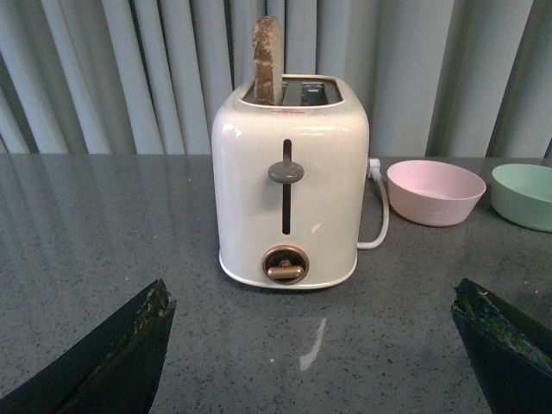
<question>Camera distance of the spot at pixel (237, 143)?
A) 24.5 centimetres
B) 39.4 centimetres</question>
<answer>A</answer>
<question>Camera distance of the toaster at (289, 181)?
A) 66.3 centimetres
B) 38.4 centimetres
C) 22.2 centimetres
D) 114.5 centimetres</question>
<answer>C</answer>
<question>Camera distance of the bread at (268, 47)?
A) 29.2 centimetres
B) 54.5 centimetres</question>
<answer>A</answer>
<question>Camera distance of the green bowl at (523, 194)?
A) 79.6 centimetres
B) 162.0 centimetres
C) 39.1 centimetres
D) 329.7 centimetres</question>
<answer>C</answer>
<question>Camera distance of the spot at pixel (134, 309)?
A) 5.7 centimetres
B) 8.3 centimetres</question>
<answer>B</answer>
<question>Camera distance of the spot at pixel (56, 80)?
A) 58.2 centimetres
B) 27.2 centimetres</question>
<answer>A</answer>
